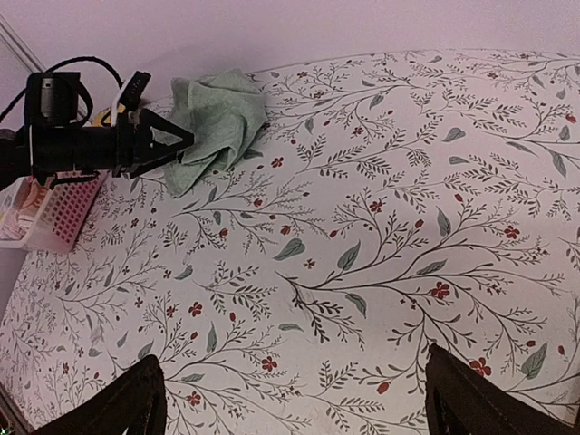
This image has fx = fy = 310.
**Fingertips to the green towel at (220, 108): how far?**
15.6 inches.

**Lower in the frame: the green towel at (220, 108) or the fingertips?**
The fingertips.

